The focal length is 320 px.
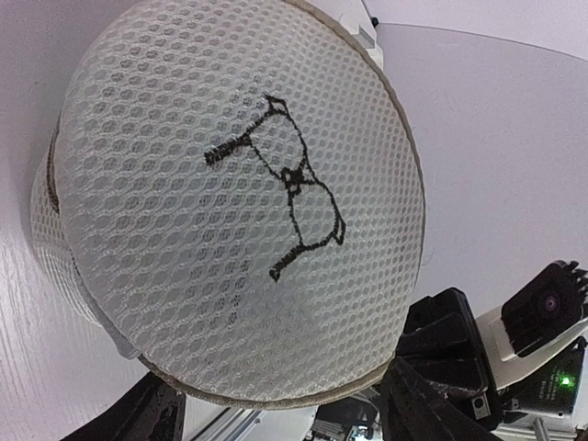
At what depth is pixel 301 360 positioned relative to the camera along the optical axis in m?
0.09

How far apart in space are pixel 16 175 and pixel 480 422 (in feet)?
0.94

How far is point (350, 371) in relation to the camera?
96 millimetres

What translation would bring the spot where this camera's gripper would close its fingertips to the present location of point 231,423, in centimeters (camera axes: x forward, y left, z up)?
(27.5, 7.5, -23.6)

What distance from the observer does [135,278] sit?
2.48 inches

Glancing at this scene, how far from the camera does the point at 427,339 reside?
14.5 cm

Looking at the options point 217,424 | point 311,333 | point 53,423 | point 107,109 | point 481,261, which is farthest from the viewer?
point 481,261

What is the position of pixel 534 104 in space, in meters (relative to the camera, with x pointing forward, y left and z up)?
(0.576, -0.615, 0.277)

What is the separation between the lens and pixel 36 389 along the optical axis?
0.428 feet

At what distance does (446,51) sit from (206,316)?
852 millimetres

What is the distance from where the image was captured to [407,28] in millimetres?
691

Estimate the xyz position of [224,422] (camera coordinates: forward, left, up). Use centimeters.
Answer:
(34.8, 8.2, -27.2)

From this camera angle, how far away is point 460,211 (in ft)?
2.27

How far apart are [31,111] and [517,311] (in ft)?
0.90

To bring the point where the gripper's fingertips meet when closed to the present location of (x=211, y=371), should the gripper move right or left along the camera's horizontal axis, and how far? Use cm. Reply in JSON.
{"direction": "left", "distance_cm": 1.8}

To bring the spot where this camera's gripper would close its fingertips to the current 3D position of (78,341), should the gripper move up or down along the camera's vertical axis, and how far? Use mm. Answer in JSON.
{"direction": "down", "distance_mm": 29}

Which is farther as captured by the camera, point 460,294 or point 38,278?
point 460,294

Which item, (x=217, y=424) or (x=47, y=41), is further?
(x=217, y=424)

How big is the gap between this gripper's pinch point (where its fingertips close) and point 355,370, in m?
0.03

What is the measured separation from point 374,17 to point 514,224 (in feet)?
2.10

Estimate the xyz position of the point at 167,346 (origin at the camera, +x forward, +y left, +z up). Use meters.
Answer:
(0.066, 0.028, -0.031)

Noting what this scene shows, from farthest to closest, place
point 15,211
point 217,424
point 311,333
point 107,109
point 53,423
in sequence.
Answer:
point 217,424
point 53,423
point 15,211
point 311,333
point 107,109

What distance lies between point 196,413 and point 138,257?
1.091 feet

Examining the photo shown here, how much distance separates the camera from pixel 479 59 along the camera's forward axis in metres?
0.62

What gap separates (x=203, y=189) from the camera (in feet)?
0.24

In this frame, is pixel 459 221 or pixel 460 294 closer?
pixel 460 294

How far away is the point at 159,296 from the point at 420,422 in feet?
0.24
